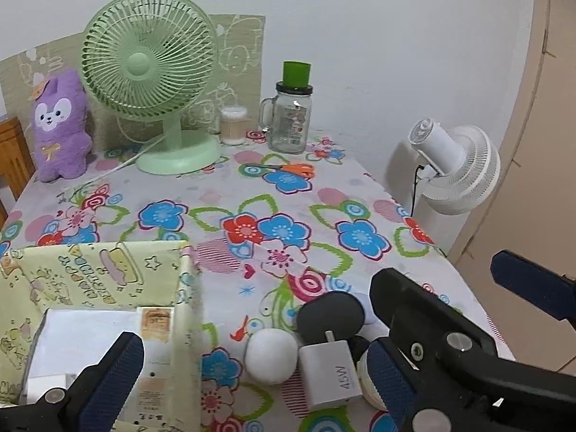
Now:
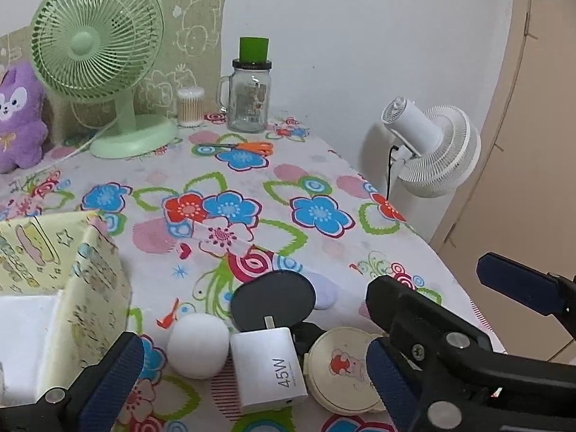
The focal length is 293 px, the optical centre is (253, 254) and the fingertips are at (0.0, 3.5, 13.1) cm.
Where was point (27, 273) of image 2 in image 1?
[104, 292]
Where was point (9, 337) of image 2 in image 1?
[82, 350]
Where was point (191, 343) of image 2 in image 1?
[266, 354]
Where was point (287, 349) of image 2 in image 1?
[346, 358]
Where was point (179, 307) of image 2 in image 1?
[248, 323]
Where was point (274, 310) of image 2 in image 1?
[333, 325]
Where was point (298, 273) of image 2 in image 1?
[348, 293]
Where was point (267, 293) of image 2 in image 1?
[326, 311]
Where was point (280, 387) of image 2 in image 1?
[341, 389]
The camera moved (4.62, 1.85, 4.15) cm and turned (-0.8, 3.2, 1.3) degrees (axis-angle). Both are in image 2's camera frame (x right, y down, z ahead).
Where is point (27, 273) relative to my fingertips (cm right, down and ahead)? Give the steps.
In image 1: (104, 292)
Lens distortion: too large to triangulate
Estimated depth: about 20.3 cm
Right of the camera: about -20.1 cm
Down from the camera: about 1.7 cm
Offset = (right, down, depth) - fingertips = (-20.1, 1.7, 20.3) - (0.0, 3.5, 13.1) = (-20.1, -1.8, 7.2) cm
Would the fingertips close on that exact spot? no
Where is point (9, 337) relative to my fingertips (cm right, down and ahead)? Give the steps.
In image 1: (82, 350)
Lens distortion: too large to triangulate
Estimated depth: about 19.4 cm
Right of the camera: about -22.7 cm
Down from the camera: about 7.8 cm
Offset = (right, down, depth) - fingertips = (-22.7, 7.8, 19.4) - (0.0, 3.5, 13.1) = (-22.7, 4.3, 6.3) cm
Would the fingertips close on that exact spot? no
